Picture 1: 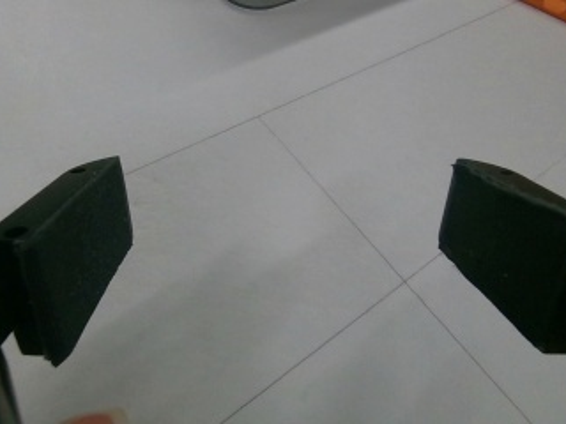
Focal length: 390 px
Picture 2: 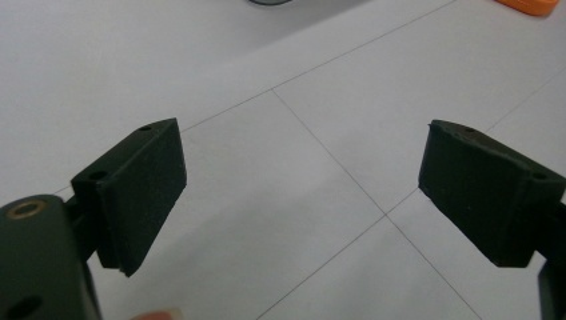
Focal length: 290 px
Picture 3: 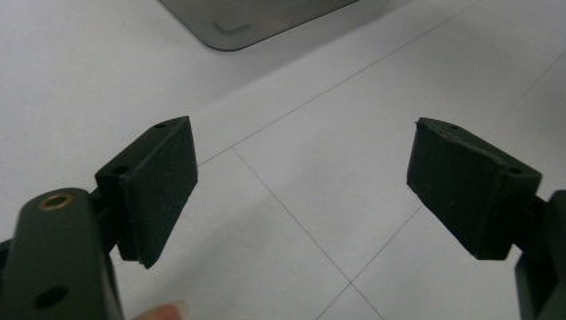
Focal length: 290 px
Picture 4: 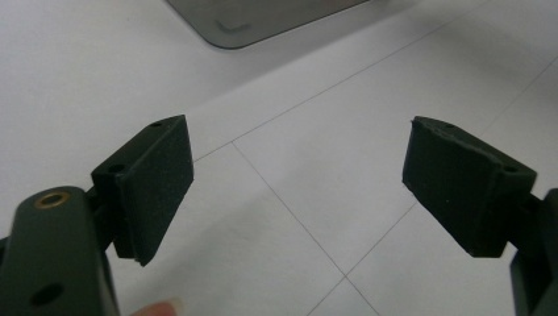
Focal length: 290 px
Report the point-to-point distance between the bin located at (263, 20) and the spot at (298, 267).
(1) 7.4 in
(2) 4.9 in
1

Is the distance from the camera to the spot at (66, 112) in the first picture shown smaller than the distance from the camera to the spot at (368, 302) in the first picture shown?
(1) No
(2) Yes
1

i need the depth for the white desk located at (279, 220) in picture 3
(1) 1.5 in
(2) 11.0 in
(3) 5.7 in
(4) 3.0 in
3

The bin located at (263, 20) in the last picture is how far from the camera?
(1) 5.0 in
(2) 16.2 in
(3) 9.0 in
3

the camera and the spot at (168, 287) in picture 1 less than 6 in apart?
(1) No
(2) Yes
2

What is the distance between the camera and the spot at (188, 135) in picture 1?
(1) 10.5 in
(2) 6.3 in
2

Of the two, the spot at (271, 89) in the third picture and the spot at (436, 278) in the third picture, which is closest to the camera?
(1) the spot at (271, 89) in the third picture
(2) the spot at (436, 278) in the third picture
2

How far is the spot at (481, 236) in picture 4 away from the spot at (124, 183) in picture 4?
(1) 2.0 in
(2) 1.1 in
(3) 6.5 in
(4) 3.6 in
4

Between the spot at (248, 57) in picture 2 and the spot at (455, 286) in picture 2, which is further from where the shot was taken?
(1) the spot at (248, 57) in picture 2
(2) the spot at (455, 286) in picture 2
1

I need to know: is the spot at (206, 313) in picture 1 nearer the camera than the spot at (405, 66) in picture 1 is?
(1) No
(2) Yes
2

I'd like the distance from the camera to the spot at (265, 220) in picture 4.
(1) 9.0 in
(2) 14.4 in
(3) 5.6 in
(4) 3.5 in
3

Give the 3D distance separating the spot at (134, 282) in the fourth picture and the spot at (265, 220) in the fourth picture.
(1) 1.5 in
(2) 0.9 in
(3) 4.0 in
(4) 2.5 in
4

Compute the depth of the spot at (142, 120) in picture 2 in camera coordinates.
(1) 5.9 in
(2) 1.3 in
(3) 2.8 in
1

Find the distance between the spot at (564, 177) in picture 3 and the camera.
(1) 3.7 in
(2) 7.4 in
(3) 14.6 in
2

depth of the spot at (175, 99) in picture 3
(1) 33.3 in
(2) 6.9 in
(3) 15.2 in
2

